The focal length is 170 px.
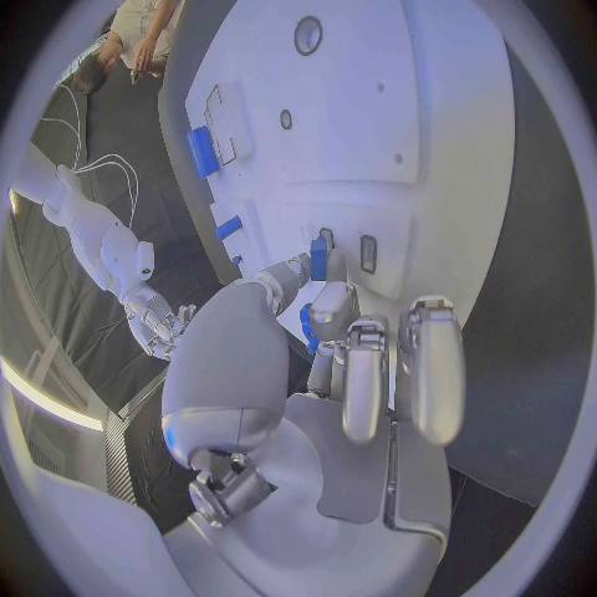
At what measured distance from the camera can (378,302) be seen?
136 mm

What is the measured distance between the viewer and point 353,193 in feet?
0.336

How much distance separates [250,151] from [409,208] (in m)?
0.156

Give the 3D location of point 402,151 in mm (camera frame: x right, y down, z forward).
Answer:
(51, -60, 64)

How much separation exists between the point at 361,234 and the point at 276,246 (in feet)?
0.404

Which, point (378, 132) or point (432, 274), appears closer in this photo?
point (378, 132)

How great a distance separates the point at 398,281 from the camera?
104 millimetres

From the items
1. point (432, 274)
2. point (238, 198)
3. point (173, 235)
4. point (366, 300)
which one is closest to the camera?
point (432, 274)

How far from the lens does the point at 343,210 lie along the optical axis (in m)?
0.110

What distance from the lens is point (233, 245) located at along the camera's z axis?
28.7 centimetres

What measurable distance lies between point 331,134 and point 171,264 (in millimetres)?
1208

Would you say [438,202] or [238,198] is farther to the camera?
[238,198]

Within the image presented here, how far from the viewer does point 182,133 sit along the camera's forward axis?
25.5 cm

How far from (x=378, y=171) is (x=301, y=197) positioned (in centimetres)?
7.2

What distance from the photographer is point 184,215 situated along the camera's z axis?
890 millimetres

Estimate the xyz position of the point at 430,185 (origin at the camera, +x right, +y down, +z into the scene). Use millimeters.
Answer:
(68, -48, 66)

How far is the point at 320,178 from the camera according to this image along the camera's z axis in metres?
0.108

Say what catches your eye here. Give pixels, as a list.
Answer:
- board [411,124]
